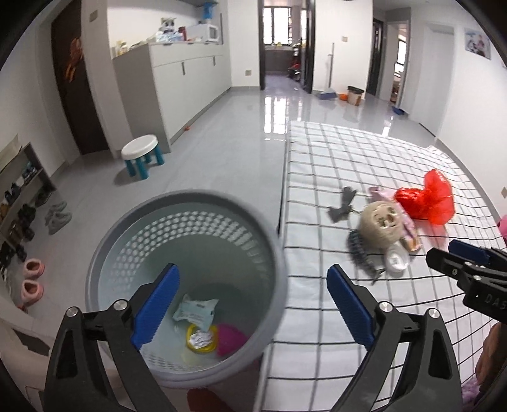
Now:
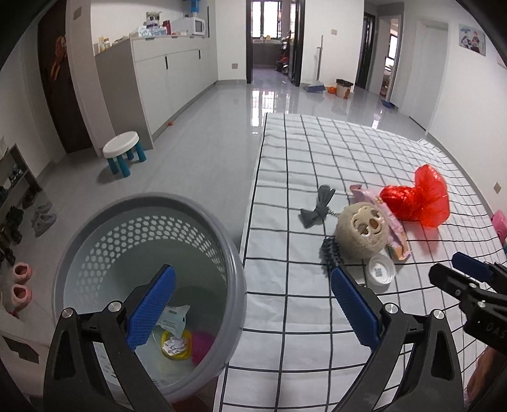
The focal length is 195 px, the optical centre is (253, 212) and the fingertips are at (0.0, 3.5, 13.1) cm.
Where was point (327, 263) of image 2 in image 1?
[354, 251]
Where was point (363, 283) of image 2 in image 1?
[382, 269]
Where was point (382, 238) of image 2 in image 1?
[397, 230]
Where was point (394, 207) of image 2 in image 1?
[406, 206]
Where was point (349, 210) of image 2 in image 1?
[370, 207]
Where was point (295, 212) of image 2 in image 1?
[323, 210]
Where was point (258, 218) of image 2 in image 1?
[293, 214]
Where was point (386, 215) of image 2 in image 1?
[400, 213]
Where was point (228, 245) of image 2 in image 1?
[271, 235]
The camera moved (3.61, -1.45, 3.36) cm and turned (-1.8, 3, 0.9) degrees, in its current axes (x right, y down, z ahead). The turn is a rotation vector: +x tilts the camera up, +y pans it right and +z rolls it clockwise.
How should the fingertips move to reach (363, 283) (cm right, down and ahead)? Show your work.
Match in image 1: (382, 269)
Lens distortion: significant, but it mostly cancels in the depth
With the camera's turn undone = (382, 269) rotated by (1.8, -3, -0.9) degrees = (368, 259)
Shift in y = 259 - 283 = -24 px
Pixels from centre = 259 - 212 = 47 px
Depth = (focal length * move down - pixels from centre * move ahead) / shift = (195 * (-1.45) - 47 * 3.36) / (-24) = (-282.75 - 157.92) / (-24) = -440.67 / (-24) = 18.4 cm
Right of the camera: about 12.4 cm
Down from the camera: about 8.1 cm
Offset = (right, down, depth) - fingertips = (12.4, 8.1, 18.4) - (0.0, 3.5, 13.1) = (12.4, 4.6, 5.3) cm
Between the fingers? no
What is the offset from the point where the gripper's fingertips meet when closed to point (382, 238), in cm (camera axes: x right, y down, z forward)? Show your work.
Match in image 1: (397, 230)
Lens distortion: significant, but it mostly cancels in the depth
With the camera's turn undone = (397, 230) rotated by (1.8, -3, -0.9) degrees = (382, 221)
Shift in y = 221 - 238 = -17 px
Pixels from centre = 221 - 212 = 9 px
Depth = (focal length * move down - pixels from centre * move ahead) / shift = (195 * (-1.45) - 9 * 3.36) / (-17) = (-282.75 - 30.24) / (-17) = -312.99 / (-17) = 18.4 cm
Right of the camera: about 14.5 cm
Down from the camera: about 3.0 cm
Offset = (right, down, depth) - fingertips = (14.5, 3.0, 18.4) - (0.0, 3.5, 13.1) = (14.5, -0.5, 5.3) cm
Between the fingers? no
